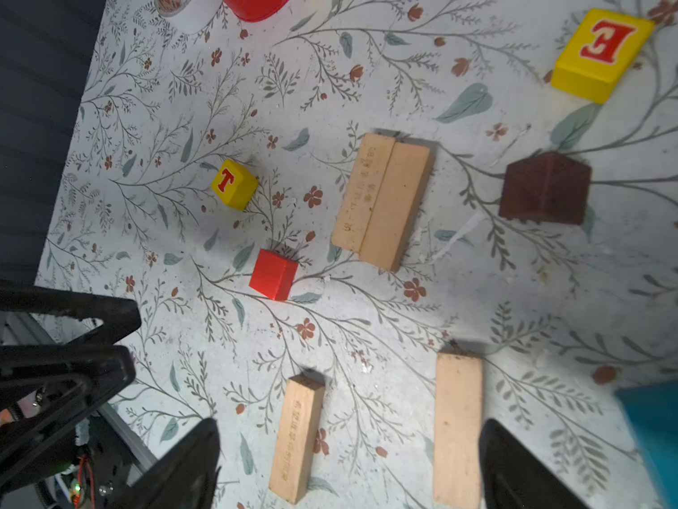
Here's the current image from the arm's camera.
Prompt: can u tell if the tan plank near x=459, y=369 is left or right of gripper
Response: right

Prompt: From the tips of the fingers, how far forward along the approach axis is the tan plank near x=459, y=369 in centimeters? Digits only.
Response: 6.1

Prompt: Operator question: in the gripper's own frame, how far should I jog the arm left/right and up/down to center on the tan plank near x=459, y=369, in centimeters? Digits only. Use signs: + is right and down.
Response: (6.2, 3.6)

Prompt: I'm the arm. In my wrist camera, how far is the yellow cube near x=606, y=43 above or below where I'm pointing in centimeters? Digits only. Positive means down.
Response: -11.0

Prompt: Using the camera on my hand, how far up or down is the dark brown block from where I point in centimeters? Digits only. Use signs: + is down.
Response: -5.2

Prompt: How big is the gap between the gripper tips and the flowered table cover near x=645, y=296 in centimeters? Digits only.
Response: 15.5

